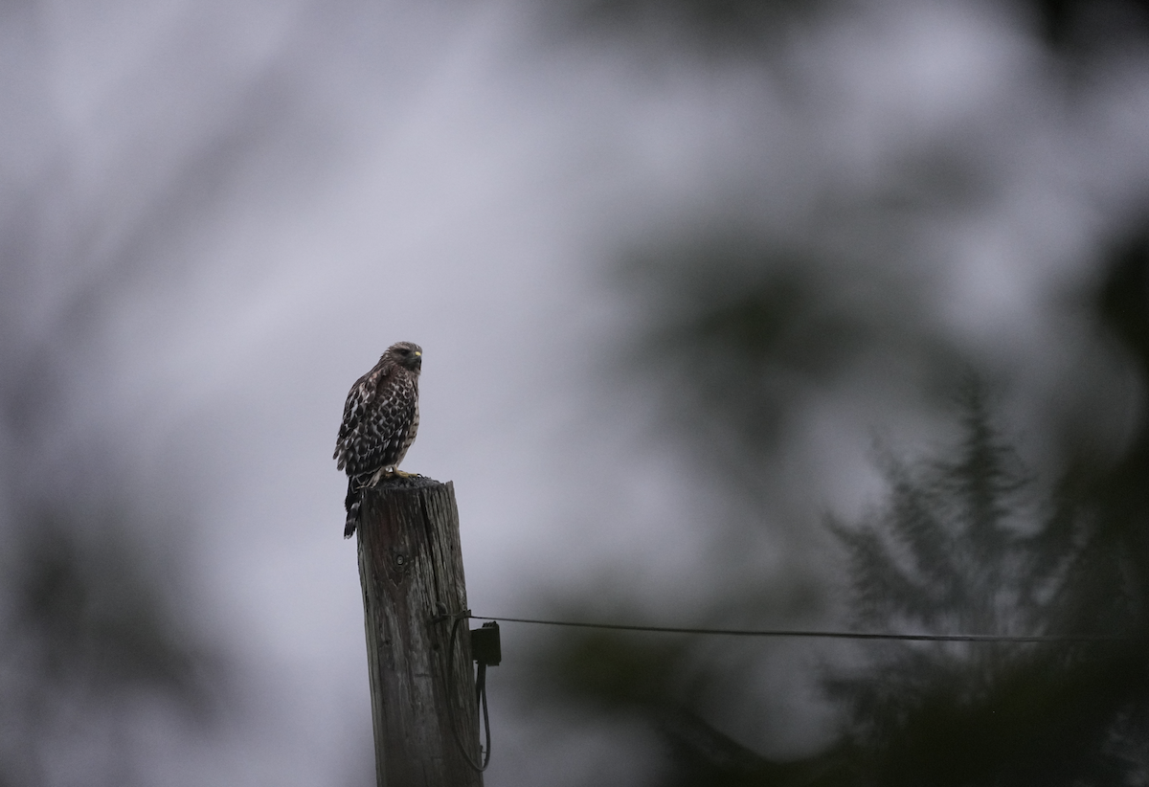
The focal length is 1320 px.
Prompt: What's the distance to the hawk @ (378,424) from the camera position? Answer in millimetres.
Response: I'd estimate 2736 millimetres.

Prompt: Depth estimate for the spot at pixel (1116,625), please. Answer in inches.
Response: Depth: 53.7 inches.

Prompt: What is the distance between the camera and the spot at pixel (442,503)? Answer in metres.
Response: Somewhere near 1.853 metres.

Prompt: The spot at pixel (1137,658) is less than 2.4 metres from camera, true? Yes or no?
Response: yes

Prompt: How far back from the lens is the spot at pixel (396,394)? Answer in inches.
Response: It's about 111.1 inches away.

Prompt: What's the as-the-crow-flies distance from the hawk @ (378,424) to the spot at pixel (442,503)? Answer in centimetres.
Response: About 91.5 centimetres.

